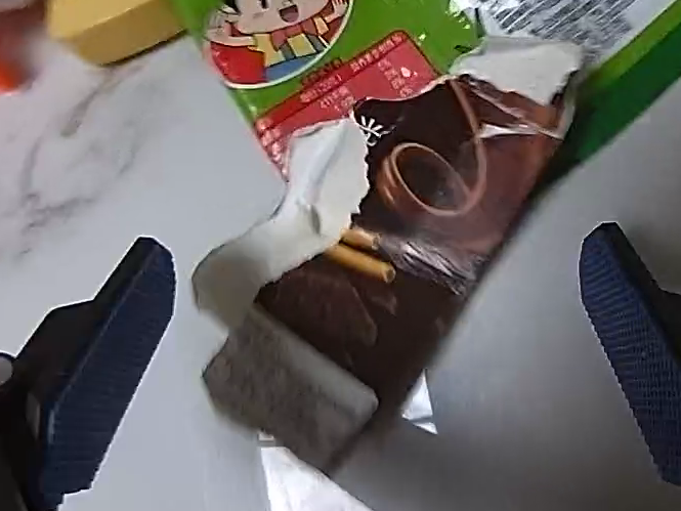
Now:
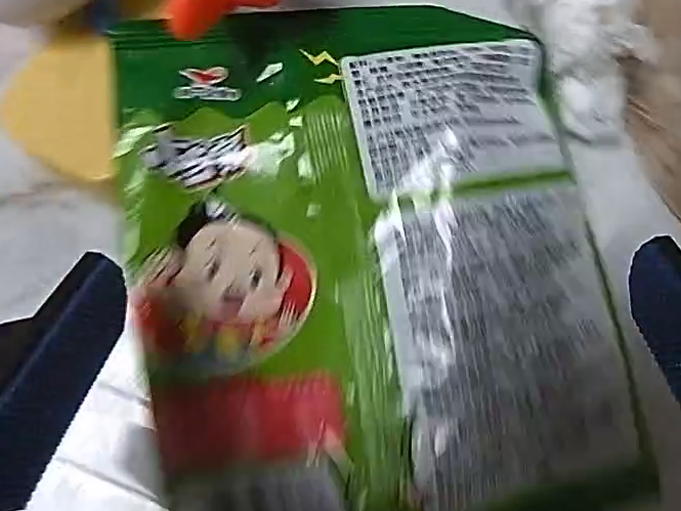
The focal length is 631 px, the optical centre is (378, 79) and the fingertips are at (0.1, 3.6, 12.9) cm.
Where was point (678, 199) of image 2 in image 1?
out of view
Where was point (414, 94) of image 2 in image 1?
out of view
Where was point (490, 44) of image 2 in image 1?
out of view
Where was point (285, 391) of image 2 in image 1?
[365, 59]
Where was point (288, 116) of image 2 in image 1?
out of view
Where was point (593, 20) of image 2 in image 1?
out of view
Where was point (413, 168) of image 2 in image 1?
out of view
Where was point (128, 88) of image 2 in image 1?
out of view
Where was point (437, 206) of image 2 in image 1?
out of view
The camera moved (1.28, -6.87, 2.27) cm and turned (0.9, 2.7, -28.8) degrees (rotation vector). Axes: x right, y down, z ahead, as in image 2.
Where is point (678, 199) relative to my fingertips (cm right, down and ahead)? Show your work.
Match in image 1: out of view, so can't triangulate
Estimated depth ≈ 14.2 cm
Right of the camera ≈ 7.5 cm
Down from the camera ≈ 3.0 cm
Offset = (right, down, depth) - fingertips = (7.5, 3.0, 14.2) - (0.1, 3.6, 12.9) = (7.4, -0.6, 1.3) cm
Between the fingers? no
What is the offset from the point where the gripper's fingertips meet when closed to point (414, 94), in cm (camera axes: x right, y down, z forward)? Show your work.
Match in image 1: out of view, so can't triangulate
Estimated depth ≈ 14.5 cm
Right of the camera = (x - centre x) * depth / focal length = (414 - 378) * 14.5 / 631 = 0.8 cm
Down from the camera = (y - centre y) * depth / focal length = (94 - 79) * 14.5 / 631 = 0.3 cm
Offset = (right, down, depth) - fingertips = (0.8, 0.3, 14.5) - (0.1, 3.6, 12.9) = (0.7, -3.3, 1.6) cm
Between the fingers? no
